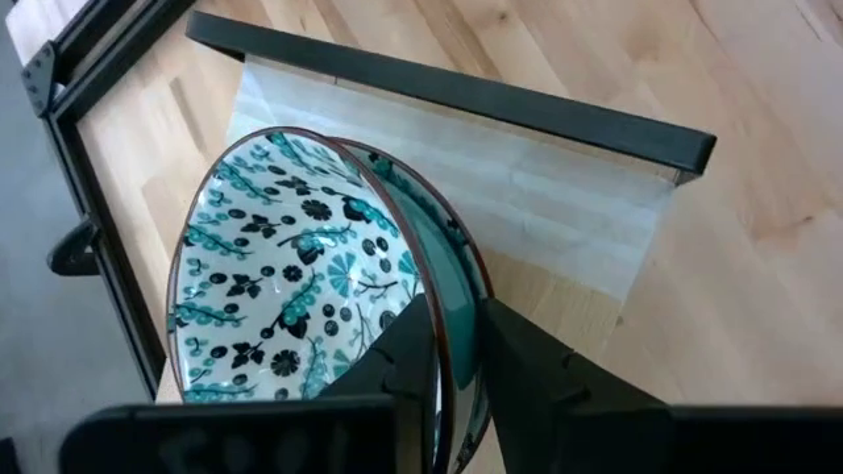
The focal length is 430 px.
**In a straight line, how far is the floral mini bowl @ (283, 263) from the fingertips? Measure in m. Leave out the unit. Don't guess: give "none" if it isn't shown.**
0.082

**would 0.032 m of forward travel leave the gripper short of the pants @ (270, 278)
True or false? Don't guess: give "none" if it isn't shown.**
none

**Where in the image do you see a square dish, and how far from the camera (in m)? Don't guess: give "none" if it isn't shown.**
none

